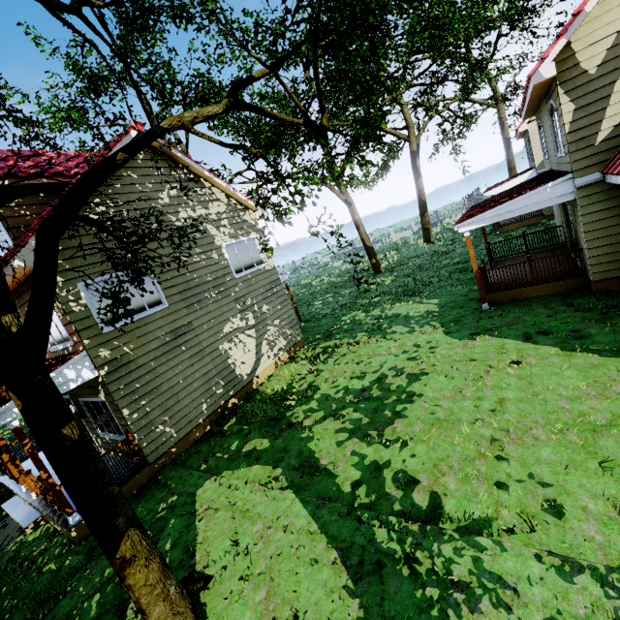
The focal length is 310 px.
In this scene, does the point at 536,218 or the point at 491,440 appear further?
the point at 536,218

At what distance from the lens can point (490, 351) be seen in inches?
328

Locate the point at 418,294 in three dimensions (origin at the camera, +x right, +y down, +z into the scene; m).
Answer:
(5.48, -0.76, 15.73)

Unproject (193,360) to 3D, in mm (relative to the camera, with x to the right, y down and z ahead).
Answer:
(-3763, 1639, 9992)

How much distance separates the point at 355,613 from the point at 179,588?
8.26 ft

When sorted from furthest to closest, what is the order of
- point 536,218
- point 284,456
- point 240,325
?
point 536,218, point 240,325, point 284,456

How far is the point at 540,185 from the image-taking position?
30.2ft

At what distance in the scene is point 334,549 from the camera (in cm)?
467

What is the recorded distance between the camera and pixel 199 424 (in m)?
9.80

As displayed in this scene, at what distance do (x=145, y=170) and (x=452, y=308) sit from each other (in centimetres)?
1195

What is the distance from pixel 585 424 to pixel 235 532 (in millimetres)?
6301

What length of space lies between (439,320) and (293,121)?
29.5 ft

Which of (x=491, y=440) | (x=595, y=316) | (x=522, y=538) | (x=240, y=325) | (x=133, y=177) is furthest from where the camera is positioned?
(x=240, y=325)

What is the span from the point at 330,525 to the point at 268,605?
1.33 meters

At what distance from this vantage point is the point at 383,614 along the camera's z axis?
146 inches

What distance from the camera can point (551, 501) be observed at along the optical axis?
4.18m

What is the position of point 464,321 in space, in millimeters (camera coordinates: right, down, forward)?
(5354, 386, 10742)

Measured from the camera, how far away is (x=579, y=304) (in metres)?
8.64

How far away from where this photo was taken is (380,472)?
19.0 ft

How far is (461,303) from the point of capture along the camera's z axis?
12.4 m

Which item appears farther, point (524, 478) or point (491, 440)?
point (491, 440)

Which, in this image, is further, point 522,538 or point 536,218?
point 536,218

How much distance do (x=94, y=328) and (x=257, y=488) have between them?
5.69 m
